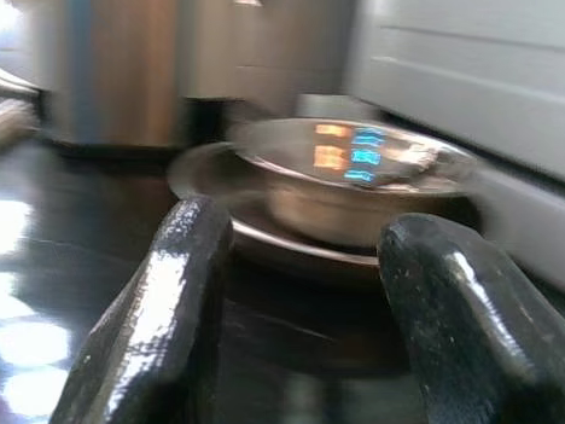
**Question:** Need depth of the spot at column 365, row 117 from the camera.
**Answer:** around 53.9 centimetres

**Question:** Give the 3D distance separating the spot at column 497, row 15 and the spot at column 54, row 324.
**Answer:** around 37.6 centimetres

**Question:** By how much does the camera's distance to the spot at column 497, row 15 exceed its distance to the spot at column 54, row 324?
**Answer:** around 18.4 centimetres

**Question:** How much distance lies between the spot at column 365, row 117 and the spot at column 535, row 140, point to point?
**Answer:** around 21.3 centimetres

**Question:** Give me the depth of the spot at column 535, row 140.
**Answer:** around 35.3 centimetres

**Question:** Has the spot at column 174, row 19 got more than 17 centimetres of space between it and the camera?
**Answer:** yes

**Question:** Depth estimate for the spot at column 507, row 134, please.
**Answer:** around 37.2 centimetres

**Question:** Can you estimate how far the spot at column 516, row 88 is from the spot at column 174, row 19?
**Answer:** around 26.3 centimetres

